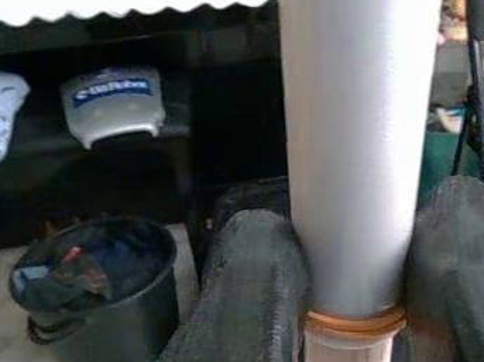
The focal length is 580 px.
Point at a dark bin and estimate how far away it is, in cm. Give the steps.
Pixel: (107, 344)
Opposite edges: (29, 315), (176, 309)
Apparent size = √((176 − 29)² + (315 − 309)²) = 147 px
True size ≈ 24.9 cm
Distance from the camera = focal length × true size ÷ apparent size = 580 × 24.9 ÷ 147 = 98.2 cm
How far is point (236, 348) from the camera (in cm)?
6.7
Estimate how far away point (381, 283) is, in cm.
9.5
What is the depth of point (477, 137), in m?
1.090
